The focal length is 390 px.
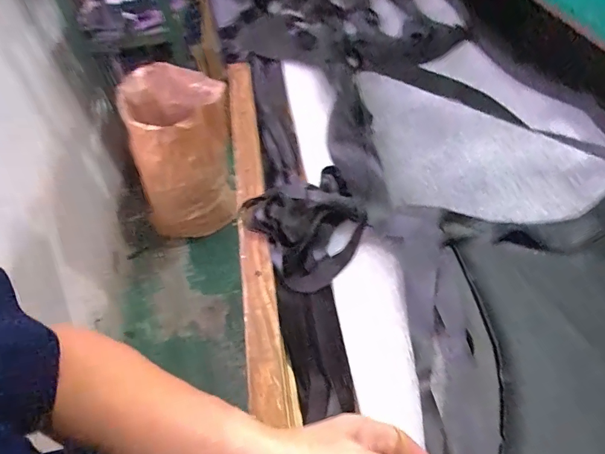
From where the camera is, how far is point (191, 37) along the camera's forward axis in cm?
190.3

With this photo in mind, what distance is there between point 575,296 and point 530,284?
43 mm

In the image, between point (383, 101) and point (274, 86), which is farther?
point (274, 86)

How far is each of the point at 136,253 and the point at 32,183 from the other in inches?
19.72

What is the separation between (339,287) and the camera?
45.2cm

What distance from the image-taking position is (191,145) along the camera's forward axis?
4.431 ft

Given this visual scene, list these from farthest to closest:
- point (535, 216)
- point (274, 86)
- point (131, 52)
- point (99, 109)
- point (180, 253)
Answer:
point (180, 253) → point (99, 109) → point (131, 52) → point (274, 86) → point (535, 216)

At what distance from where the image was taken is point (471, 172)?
568 mm

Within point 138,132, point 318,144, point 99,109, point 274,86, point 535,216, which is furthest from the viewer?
point 99,109

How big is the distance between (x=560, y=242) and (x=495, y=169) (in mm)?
169

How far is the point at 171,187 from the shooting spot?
60.89 inches

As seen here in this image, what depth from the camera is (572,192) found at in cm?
52.0

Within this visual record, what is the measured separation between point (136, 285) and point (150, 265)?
110 mm

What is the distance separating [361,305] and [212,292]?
1.360 m

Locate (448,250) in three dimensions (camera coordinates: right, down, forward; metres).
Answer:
(0.163, 0.027, 0.435)

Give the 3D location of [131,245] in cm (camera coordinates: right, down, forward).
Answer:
(-80.9, 8.8, 185.7)

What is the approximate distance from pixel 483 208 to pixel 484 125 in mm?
188

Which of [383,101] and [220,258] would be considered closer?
[383,101]

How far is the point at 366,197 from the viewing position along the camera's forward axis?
507 mm

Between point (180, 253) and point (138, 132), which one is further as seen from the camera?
point (180, 253)

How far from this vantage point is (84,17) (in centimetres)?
132.7

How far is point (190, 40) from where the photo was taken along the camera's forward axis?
6.273 ft

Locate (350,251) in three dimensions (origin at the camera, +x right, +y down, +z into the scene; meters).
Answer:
(0.058, 0.030, 0.471)
